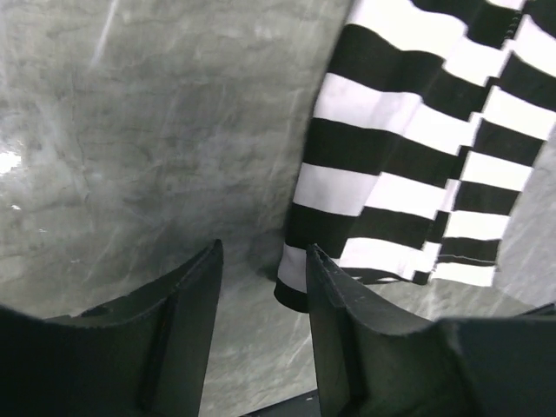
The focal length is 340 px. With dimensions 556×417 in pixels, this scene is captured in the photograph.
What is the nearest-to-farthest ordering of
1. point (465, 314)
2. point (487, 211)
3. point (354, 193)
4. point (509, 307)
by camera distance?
1. point (354, 193)
2. point (487, 211)
3. point (465, 314)
4. point (509, 307)

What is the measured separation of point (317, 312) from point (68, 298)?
9.5 centimetres

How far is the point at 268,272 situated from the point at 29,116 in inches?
4.59

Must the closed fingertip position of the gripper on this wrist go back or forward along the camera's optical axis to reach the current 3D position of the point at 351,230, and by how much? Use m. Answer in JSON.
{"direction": "forward", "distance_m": 0.027}

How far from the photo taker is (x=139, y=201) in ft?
0.422

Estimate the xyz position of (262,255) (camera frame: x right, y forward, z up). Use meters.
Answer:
(-0.007, 0.167, -0.022)

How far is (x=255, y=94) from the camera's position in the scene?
0.442ft

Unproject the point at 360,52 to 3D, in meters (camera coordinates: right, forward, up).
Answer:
(0.034, 0.140, 0.065)

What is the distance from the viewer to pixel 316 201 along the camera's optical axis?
15.6 cm

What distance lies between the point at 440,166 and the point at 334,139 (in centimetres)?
7.7

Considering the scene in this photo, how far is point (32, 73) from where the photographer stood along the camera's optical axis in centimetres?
9.9

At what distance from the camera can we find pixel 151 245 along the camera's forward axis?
137 millimetres

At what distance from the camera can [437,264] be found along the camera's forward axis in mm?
224

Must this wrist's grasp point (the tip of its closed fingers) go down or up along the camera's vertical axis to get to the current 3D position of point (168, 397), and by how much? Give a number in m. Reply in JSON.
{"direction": "down", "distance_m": 0.027}

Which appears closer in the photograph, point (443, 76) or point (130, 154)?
point (130, 154)

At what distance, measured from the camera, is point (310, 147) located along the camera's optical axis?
0.151m

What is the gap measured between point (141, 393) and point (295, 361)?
0.159 metres

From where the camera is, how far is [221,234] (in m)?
0.151

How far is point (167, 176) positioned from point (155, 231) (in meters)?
0.023

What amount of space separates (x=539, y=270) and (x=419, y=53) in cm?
32.3

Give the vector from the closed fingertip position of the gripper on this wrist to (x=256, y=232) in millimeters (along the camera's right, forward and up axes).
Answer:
(-3, 11, 8)

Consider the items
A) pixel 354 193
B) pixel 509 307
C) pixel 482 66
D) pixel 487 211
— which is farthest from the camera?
pixel 509 307

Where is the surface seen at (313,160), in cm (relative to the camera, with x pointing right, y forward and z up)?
(1.6, 15.2, 2.3)

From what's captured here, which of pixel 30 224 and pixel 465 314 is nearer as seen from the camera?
pixel 30 224

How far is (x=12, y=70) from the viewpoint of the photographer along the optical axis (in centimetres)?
9.7

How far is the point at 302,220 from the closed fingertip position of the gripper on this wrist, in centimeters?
2.4

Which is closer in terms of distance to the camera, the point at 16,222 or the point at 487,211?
the point at 16,222
